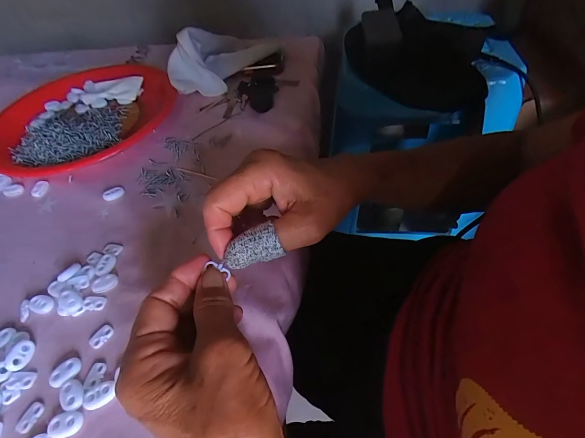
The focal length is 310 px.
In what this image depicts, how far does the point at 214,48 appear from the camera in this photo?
489 mm

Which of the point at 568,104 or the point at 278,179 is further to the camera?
the point at 568,104

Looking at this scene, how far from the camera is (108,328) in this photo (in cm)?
26.0

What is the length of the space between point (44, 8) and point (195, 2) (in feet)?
1.193

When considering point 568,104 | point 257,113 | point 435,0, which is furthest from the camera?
point 435,0

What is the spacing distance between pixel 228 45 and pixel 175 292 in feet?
1.487

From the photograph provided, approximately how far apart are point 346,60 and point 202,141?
0.301 metres

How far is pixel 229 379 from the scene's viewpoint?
145mm

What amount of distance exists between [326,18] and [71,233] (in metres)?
0.945

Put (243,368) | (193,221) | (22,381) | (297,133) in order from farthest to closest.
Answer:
(297,133) → (193,221) → (22,381) → (243,368)

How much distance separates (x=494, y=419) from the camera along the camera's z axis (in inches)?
4.63

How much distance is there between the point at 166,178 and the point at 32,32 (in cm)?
84.5

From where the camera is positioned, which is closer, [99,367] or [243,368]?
[243,368]

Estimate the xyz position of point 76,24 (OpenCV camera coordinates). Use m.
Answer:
(-0.540, -0.486, 0.786)

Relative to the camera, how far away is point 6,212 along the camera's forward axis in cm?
35.6

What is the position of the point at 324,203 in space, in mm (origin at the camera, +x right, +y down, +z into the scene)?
(22, -10, 215)

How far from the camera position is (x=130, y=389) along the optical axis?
0.150 meters

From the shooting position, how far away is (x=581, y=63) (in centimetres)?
53.5

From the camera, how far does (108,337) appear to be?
0.256 m

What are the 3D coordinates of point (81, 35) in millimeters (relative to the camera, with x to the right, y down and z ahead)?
(-558, -487, 831)

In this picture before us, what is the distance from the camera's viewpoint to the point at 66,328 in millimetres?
264

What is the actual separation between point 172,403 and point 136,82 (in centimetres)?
48.3

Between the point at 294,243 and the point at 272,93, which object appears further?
the point at 272,93
